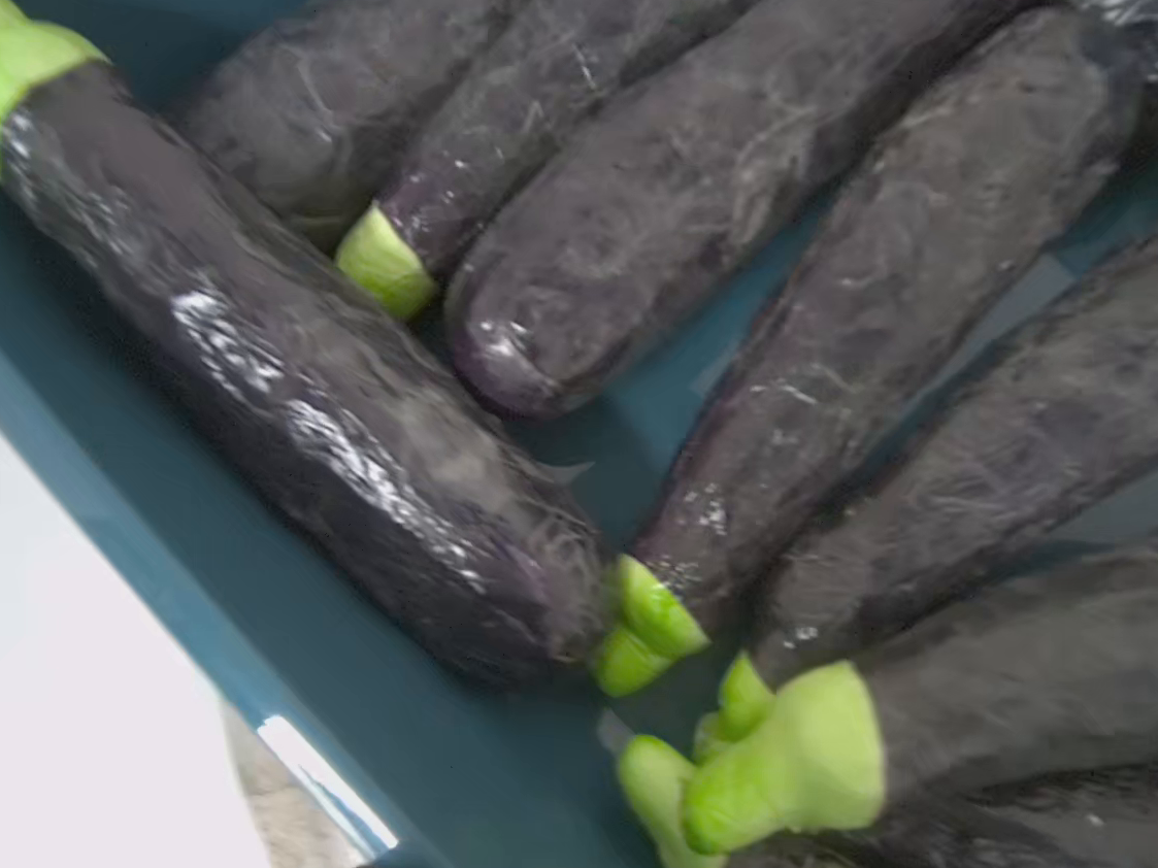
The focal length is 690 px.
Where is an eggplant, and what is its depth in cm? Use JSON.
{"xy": [327, 404], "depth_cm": 11.0}
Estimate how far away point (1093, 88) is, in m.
0.124
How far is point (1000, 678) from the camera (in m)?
0.099
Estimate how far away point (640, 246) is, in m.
0.124
